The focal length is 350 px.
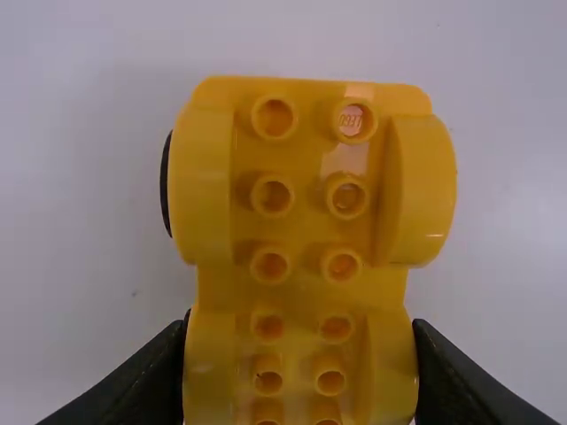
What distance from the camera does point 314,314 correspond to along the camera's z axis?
0.083 meters

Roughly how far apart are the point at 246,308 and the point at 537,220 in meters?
0.107

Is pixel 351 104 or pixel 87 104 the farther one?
pixel 87 104

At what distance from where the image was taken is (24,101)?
102mm

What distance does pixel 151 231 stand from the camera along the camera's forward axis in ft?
0.369

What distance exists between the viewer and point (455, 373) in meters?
0.064

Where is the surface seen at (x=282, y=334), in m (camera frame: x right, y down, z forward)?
(-0.002, 0.028, 0.083)

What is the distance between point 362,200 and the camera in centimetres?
7.3

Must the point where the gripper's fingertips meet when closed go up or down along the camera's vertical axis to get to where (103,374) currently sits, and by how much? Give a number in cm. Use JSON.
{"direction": "down", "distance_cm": 2.2}

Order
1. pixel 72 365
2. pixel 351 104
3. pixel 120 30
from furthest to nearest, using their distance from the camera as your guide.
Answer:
pixel 72 365
pixel 120 30
pixel 351 104

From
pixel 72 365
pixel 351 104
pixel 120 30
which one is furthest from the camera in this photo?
pixel 72 365

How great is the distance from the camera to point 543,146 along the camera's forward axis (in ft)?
0.380

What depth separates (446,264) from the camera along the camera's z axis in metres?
0.122

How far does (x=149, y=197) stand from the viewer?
0.110 m

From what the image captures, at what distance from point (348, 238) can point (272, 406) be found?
49mm

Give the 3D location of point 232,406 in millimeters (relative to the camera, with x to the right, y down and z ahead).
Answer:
(-14, 44, 79)

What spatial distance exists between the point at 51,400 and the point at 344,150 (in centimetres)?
13.5

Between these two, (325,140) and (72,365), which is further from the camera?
(72,365)

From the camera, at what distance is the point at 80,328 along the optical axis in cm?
11.8

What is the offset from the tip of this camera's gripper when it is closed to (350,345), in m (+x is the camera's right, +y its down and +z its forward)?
(0.014, -0.002, -0.009)

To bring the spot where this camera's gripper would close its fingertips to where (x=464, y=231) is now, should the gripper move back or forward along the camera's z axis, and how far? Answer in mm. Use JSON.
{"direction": "forward", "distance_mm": 25}

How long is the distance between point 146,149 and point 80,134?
2.0 cm

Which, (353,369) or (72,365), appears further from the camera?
(72,365)

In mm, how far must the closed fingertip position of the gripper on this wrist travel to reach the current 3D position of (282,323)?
15

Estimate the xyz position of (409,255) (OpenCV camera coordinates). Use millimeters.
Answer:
(25, 8, 73)

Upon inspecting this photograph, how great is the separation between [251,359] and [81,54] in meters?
0.099

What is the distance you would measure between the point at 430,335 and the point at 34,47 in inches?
5.20
